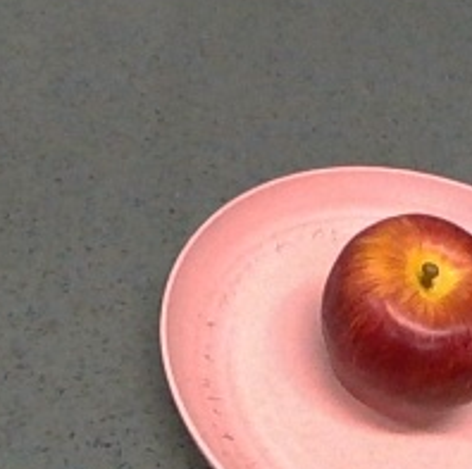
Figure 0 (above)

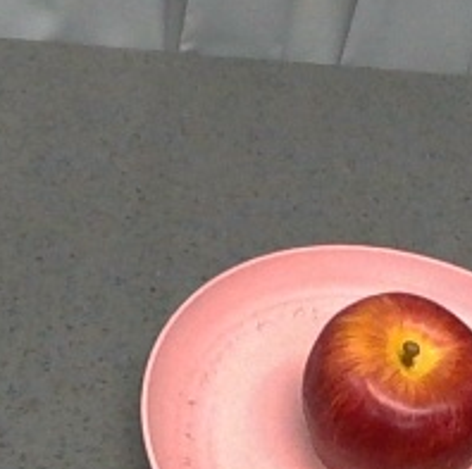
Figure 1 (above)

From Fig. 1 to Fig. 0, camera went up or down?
down
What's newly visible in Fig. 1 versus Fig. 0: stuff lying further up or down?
up
